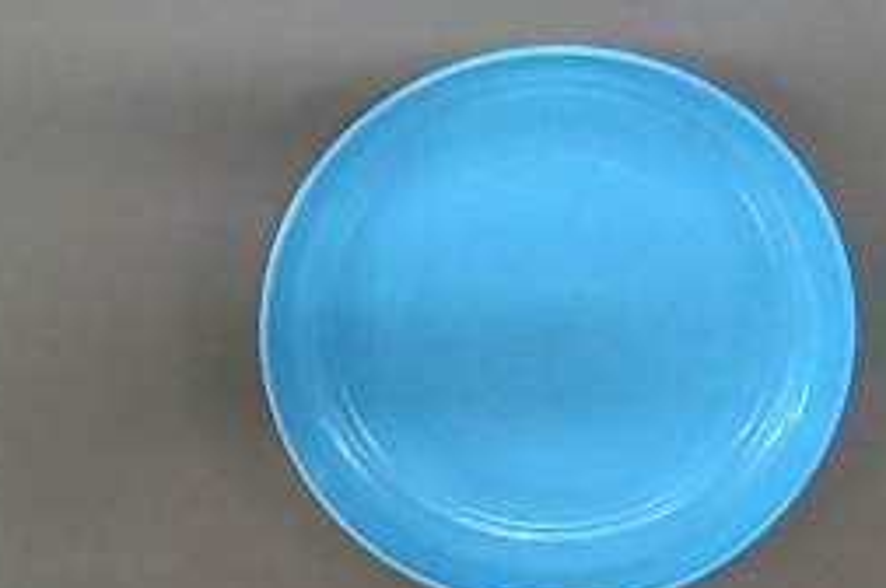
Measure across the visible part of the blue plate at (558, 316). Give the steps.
Real size ~ 19.7 cm
Edges: (260, 329), (852, 329)
Size in pixels = 852 - 260 = 592 px
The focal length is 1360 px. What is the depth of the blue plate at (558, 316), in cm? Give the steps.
Distance from the camera = focal length * real size / size in pixels = 1360 * 19.7 / 592 = 45.3 cm
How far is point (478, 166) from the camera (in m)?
0.460
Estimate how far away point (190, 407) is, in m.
0.483
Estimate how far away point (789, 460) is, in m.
0.463
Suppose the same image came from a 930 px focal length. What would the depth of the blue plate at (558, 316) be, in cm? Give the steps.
Distance from the camera = focal length * real size / size in pixels = 930 * 19.7 / 592 = 30.9 cm
